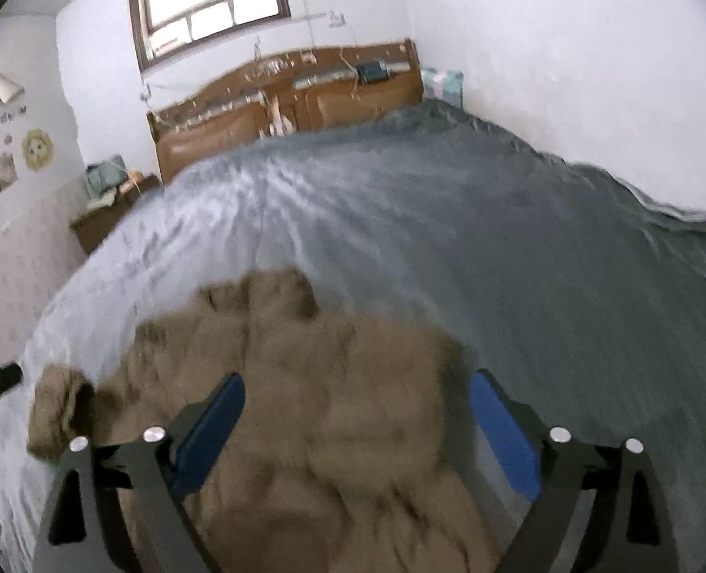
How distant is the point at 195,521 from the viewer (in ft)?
0.588

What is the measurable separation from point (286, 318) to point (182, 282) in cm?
33.9

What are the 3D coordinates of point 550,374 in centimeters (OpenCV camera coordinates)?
(21.9, 9.7, 27.2)

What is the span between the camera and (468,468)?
0.724 ft

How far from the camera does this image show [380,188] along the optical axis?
757mm

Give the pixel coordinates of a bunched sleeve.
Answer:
[59, 416]

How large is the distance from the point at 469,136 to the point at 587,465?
1.230 metres

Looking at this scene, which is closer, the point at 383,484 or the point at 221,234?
the point at 383,484

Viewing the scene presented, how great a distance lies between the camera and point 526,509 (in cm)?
17.3

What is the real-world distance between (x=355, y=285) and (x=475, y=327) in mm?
192

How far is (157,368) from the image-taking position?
32.1 centimetres

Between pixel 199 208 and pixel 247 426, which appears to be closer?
pixel 247 426

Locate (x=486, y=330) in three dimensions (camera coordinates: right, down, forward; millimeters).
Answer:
(164, 54, 342)

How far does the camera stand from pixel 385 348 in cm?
31.3

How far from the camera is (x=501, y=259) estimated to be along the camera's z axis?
443mm

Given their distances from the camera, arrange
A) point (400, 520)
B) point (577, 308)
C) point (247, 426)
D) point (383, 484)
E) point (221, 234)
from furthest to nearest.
point (221, 234) → point (577, 308) → point (247, 426) → point (383, 484) → point (400, 520)

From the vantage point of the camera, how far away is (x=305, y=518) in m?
0.188

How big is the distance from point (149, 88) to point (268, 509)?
7.426 feet
